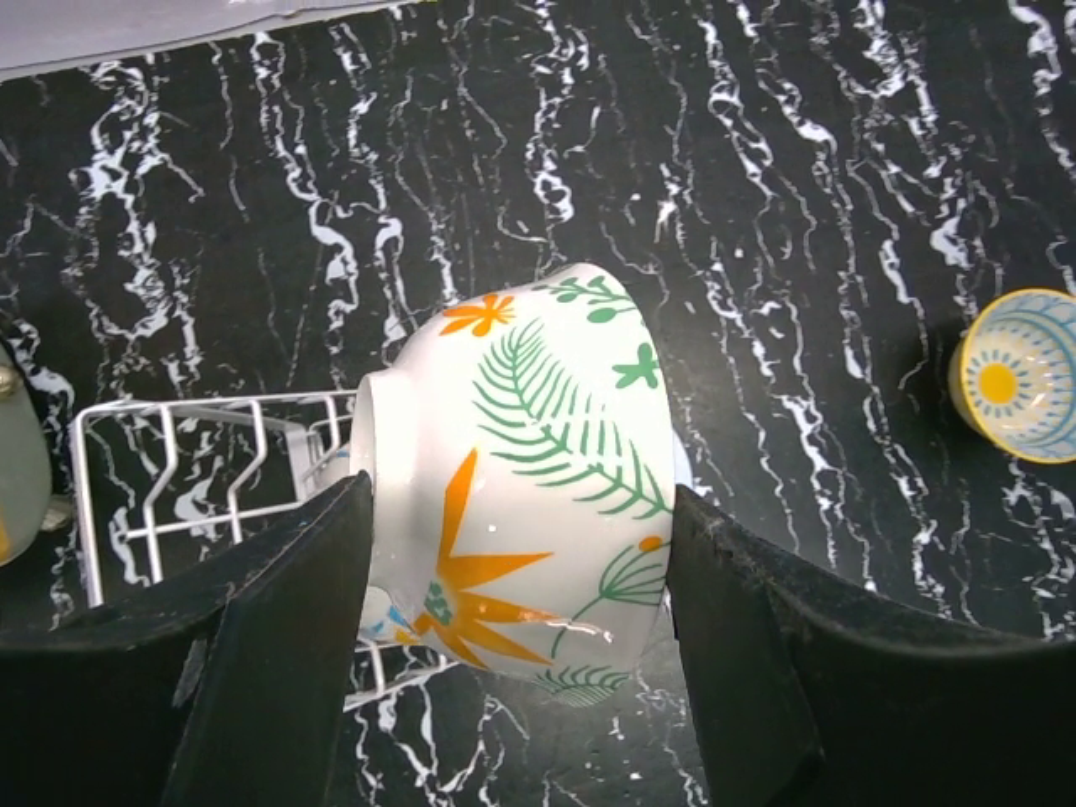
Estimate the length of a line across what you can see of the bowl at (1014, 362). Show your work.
Physical size ≈ 11.3 cm
Edge pixels: (1012, 293), (1012, 453)
Size in pixels = 453 - 293 = 160 px
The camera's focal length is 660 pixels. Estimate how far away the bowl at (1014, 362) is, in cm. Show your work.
Distance = focal length * physical size / size in pixels = 660 * 11.3 / 160 = 46.6 cm
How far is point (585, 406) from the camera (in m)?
0.137
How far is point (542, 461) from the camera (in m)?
0.134
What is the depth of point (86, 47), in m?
0.488
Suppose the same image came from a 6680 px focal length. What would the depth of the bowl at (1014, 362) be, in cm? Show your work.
Distance = focal length * physical size / size in pixels = 6680 * 11.3 / 160 = 471.8 cm
